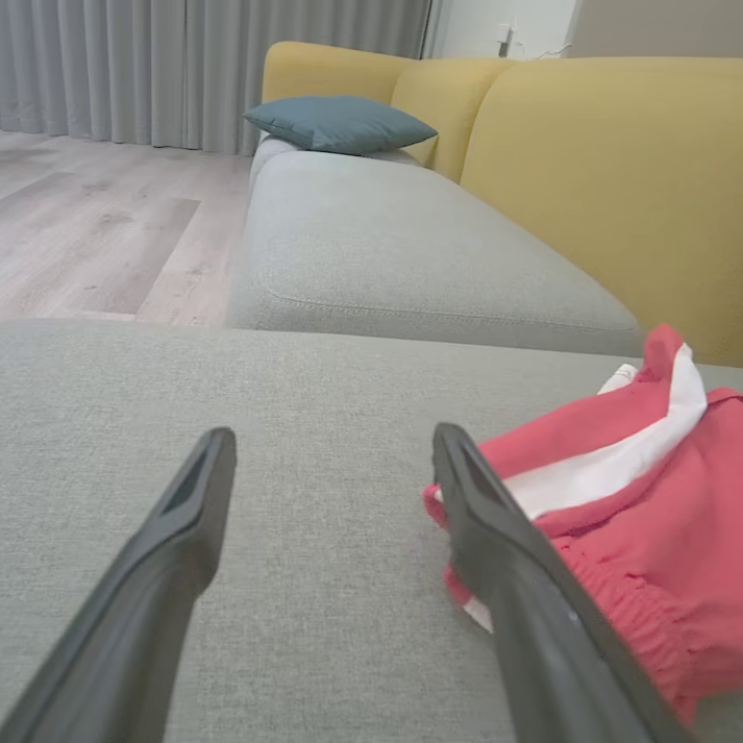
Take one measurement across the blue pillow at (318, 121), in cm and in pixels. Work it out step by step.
True size ~ 64.0 cm
Edges: (246, 114), (436, 134)
Size in the image = sqrt((436 - 246)**2 + (134 - 114)**2) = 191 px
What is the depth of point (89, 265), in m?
1.465
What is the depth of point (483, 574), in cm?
8.0
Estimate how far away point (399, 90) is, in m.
2.350
